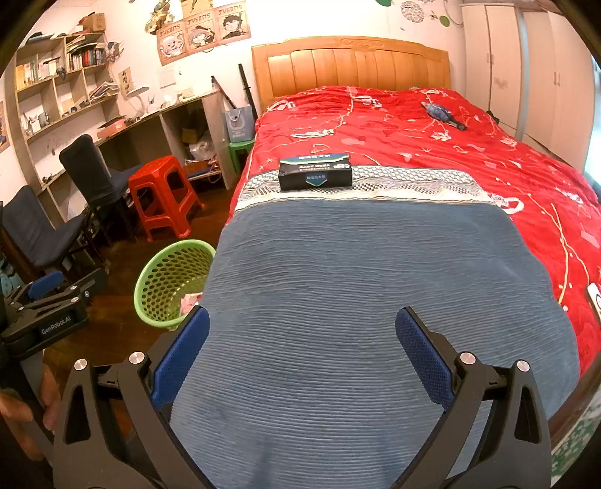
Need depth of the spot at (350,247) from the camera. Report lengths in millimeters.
367
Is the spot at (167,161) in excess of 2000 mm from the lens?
nope
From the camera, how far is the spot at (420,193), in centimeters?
47.7
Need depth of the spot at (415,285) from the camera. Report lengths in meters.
0.293
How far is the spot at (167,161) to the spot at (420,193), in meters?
1.362
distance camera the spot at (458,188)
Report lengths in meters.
0.479
